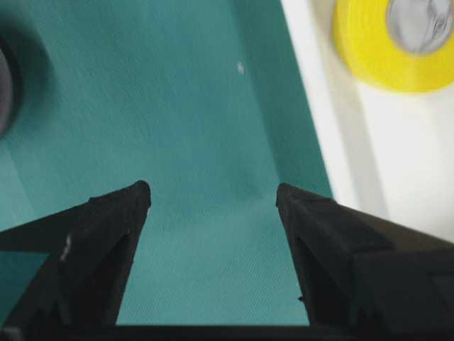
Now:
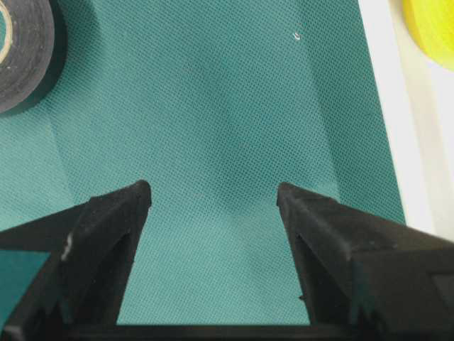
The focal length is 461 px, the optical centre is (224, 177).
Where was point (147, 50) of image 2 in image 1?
[101, 87]
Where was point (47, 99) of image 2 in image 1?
[6, 138]
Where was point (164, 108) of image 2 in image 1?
[122, 139]
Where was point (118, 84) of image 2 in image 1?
[75, 120]
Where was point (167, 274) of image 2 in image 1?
[135, 287]
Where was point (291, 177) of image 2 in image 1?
[242, 193]
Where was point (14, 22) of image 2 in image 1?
out of view
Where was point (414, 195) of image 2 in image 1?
hidden
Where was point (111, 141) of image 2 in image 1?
[73, 173]
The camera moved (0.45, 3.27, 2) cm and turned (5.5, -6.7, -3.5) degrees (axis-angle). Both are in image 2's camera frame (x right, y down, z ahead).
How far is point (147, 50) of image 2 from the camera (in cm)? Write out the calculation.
In image 1: (101, 87)
Lens distortion: small
With the camera's turn undone = (101, 87) rotated by (-5.5, 6.7, 3.5) degrees = (163, 128)
Shift in y = 128 - 50 = 78 px
Pixels from centre = 128 - 177 = -49 px
Depth = (focal length * move down - pixels from centre * move ahead) / shift = (461 * 3.27 - (-49) * 2) / 78 = (1507.47 - (-98)) / 78 = 1605.47 / 78 = 20.6 cm
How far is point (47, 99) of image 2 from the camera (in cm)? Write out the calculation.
In image 1: (6, 138)
Lens distortion: small
With the camera's turn undone = (6, 138) rotated by (-5.5, 6.7, 3.5) degrees = (71, 172)
Shift in y = 172 - 99 = 73 px
Pixels from centre = 172 - 177 = -5 px
Depth = (focal length * move down - pixels from centre * move ahead) / shift = (461 * 3.27 - (-5) * 2) / 73 = (1507.47 - (-10)) / 73 = 1517.47 / 73 = 20.8 cm
